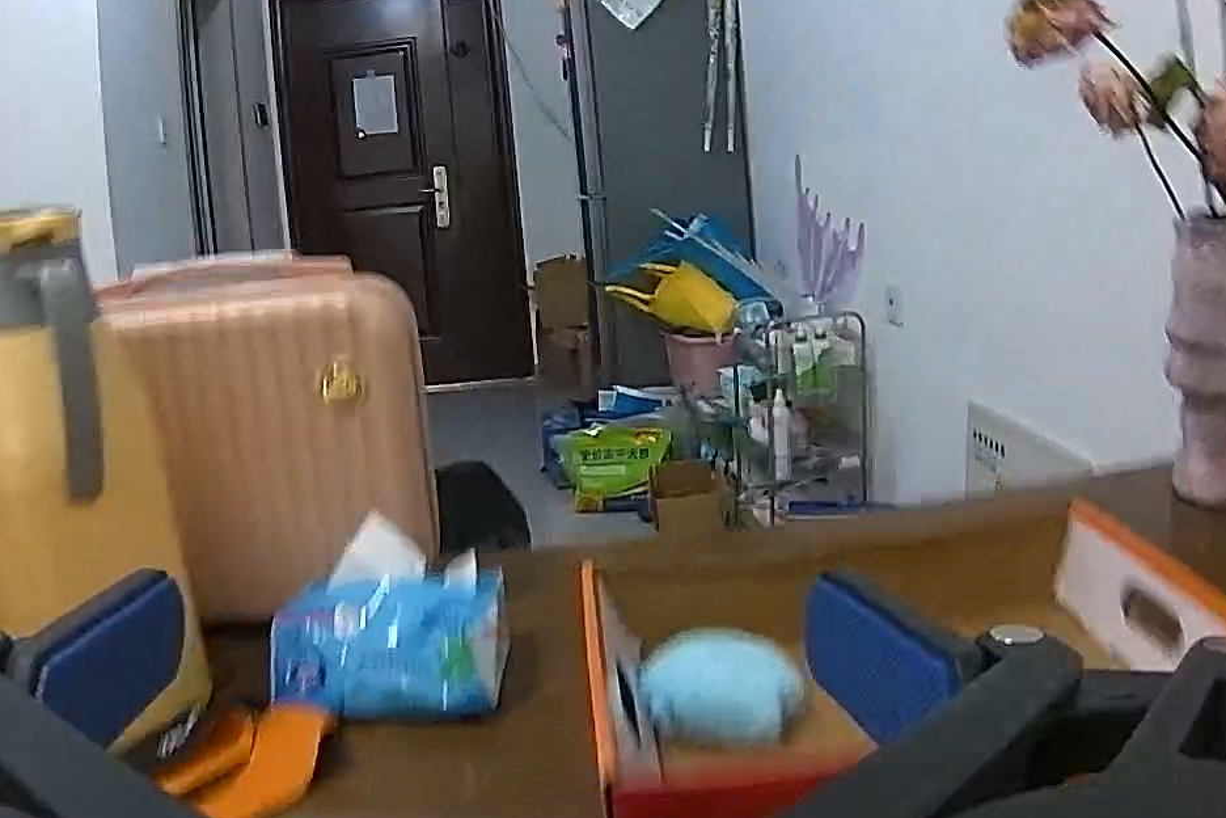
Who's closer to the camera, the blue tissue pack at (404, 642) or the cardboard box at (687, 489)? The blue tissue pack
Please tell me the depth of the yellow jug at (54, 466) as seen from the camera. 47.5 cm
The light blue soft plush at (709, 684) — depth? 47.8 cm
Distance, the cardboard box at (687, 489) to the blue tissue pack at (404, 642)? 190.0 cm
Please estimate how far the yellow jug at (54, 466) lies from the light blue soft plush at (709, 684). 36.1 cm
